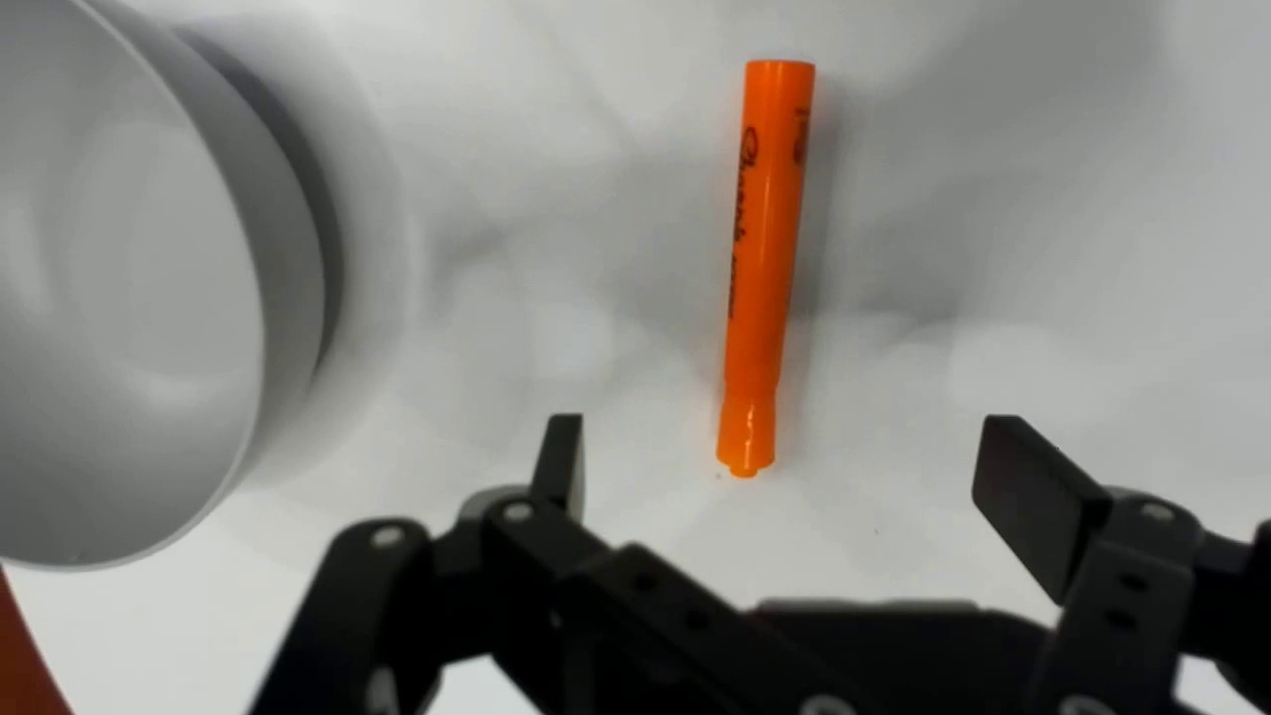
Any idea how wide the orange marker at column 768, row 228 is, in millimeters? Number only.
17
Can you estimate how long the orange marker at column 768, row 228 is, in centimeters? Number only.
12.0
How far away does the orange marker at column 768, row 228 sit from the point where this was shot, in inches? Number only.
7.8
